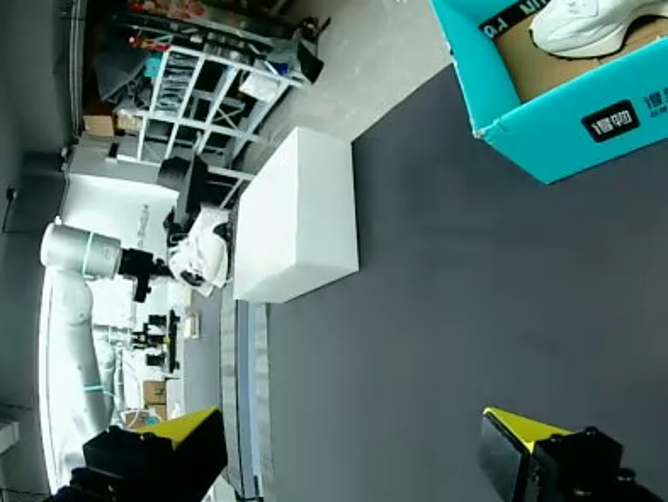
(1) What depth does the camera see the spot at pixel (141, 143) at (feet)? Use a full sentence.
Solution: The z-distance from the camera to the spot at pixel (141, 143) is 13.5 feet.
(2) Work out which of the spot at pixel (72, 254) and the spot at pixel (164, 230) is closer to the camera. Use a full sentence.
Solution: Between the spot at pixel (164, 230) and the spot at pixel (72, 254), the nearer to the camera turns out to be the spot at pixel (72, 254).
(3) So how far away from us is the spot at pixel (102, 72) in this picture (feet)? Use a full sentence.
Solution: The spot at pixel (102, 72) has a depth from the camera of 8.6 feet.
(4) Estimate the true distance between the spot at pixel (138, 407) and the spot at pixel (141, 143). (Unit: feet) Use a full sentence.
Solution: The direct distance between the spot at pixel (138, 407) and the spot at pixel (141, 143) works out to 11.1 feet.
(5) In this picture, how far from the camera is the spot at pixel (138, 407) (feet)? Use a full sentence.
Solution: From the viewpoint of this photo, the spot at pixel (138, 407) is 12.0 feet away.
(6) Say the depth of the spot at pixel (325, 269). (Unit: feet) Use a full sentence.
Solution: In this image, the depth of the spot at pixel (325, 269) is roughly 2.3 feet.
